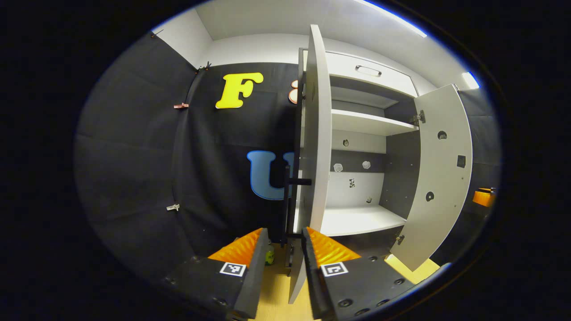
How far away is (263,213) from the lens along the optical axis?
0.832 metres

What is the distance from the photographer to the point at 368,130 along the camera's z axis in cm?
61.2

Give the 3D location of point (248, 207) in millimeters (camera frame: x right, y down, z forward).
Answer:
(-243, 308, 820)

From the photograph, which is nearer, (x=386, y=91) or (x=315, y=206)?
(x=315, y=206)

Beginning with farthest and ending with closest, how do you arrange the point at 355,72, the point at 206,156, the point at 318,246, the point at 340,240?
the point at 206,156 → the point at 340,240 → the point at 355,72 → the point at 318,246

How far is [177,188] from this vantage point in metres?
0.713

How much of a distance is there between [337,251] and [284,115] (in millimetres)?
803

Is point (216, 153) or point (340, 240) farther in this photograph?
point (216, 153)

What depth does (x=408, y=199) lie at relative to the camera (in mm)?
440

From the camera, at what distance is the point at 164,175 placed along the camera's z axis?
619 millimetres

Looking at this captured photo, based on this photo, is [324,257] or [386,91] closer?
[324,257]

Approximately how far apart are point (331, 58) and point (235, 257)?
0.629m

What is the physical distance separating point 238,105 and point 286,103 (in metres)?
0.284

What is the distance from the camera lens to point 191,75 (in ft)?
2.170

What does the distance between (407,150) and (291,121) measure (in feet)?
2.088

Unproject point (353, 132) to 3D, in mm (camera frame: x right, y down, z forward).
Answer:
(344, -184, 690)

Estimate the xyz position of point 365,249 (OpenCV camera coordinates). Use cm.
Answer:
(37.7, 48.3, 50.9)

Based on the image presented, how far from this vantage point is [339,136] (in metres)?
0.696

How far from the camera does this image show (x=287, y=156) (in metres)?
0.807

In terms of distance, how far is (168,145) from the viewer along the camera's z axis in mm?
637

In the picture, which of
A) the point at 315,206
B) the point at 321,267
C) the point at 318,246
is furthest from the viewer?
the point at 315,206

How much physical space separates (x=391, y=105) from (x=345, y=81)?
1.201 feet

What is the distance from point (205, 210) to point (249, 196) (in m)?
0.333
